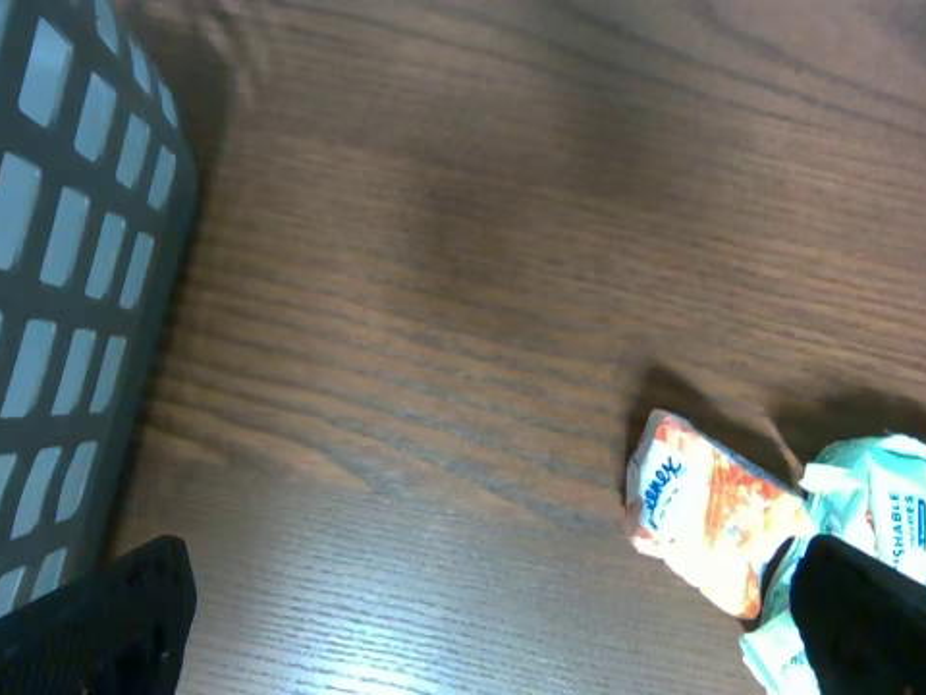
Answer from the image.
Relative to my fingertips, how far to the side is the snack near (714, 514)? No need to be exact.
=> 0.08 m right
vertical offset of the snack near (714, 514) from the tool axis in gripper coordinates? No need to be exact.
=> 0.07 m down
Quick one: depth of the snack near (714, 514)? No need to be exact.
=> 0.22 m
